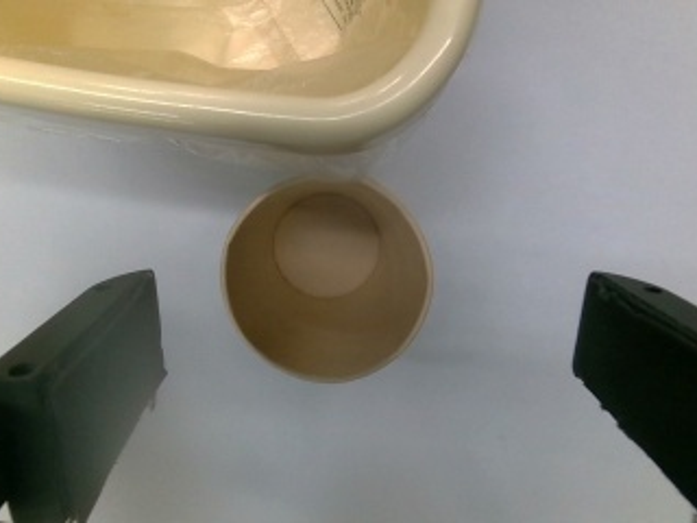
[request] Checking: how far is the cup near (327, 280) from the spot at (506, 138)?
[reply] roughly 0.111m
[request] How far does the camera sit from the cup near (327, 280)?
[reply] It's 0.239m away.
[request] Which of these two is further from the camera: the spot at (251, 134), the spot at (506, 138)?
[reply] The spot at (506, 138), it's more distant.
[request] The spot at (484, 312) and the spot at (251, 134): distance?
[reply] It comes to 0.190m.
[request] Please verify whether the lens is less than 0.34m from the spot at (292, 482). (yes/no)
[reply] Yes.
